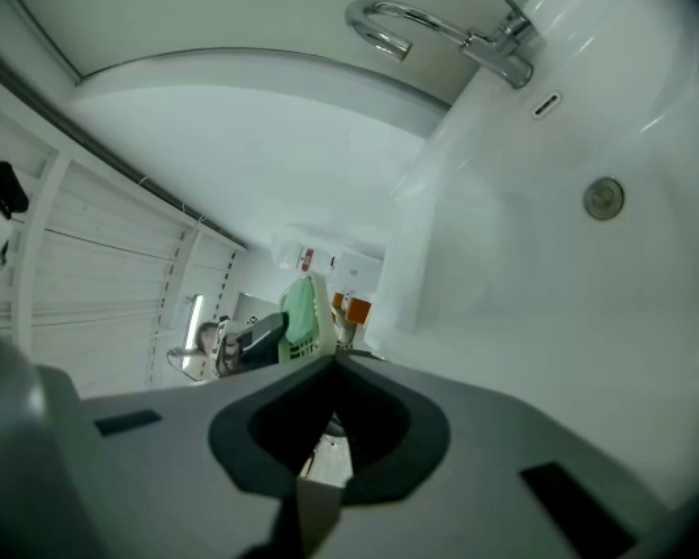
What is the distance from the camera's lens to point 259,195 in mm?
1102

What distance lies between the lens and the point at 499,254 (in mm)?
354

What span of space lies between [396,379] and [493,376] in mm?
284

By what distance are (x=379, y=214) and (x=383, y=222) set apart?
93 mm

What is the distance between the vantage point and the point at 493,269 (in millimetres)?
360

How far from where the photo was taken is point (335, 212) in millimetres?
1068

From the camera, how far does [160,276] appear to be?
2187 mm

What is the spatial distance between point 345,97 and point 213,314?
5.754 metres

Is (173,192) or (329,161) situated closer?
(329,161)

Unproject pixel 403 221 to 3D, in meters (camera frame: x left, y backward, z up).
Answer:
(-0.165, -0.576, 0.174)

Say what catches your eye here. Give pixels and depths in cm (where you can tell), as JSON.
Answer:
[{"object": "faucet", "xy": [433, 28]}, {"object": "dish", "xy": [299, 312], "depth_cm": 22.8}, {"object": "drain", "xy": [604, 196]}]

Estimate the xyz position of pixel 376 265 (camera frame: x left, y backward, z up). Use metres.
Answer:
(-0.252, -1.798, 0.124)

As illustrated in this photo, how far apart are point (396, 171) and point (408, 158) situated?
7.9 cm

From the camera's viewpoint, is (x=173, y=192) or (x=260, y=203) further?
(x=173, y=192)

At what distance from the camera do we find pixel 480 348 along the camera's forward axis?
0.304 m

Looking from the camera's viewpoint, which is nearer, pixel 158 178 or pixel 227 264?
pixel 158 178

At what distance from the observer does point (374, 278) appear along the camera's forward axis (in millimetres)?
1745

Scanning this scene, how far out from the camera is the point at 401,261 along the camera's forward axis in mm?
533
